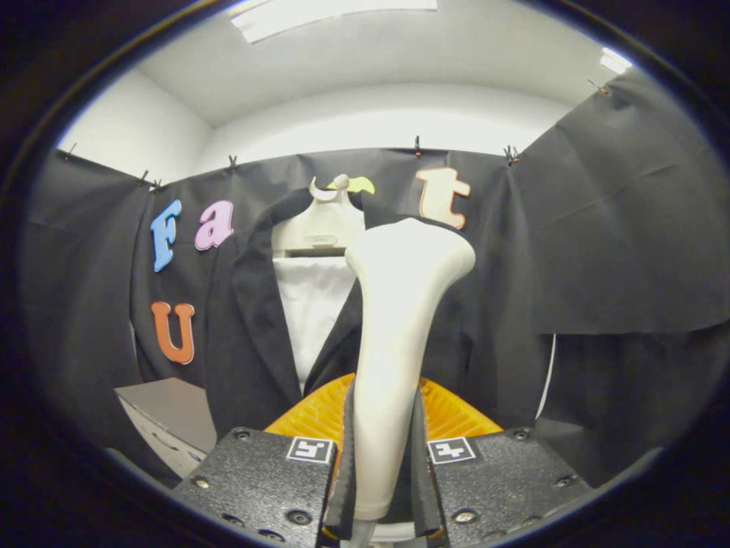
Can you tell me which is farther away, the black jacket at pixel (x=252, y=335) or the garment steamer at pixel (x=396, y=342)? black jacket
